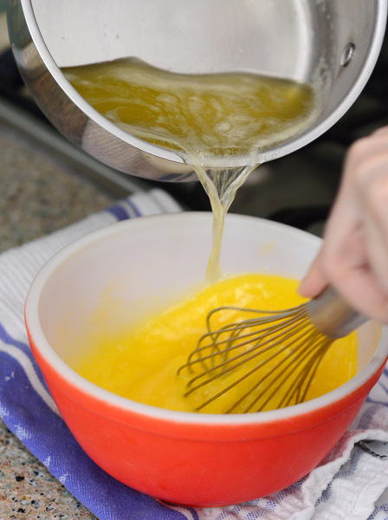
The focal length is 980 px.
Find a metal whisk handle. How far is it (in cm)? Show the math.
Pixel: (333, 315)
Endpoints: (310, 300), (356, 328)
Span in the image = sqrt((356 - 310)^2 + (328 - 300)^2) = 54 px
Actual span: about 3.0 cm
Distance = focal length * actual span / span in the image = 980 * 3.0 / 54 = 54.4 cm
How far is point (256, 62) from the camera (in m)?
0.669
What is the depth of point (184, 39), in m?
0.664
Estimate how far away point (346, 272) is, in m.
0.471
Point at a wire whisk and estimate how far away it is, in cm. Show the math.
Pixel: (268, 352)
Endpoints: (184, 393), (359, 314)
Span in the image = sqrt((359 - 184)^2 + (393 - 314)^2) = 192 px
Actual span: about 12.2 cm
Distance = focal length * actual span / span in the image = 980 * 12.2 / 192 = 62.3 cm
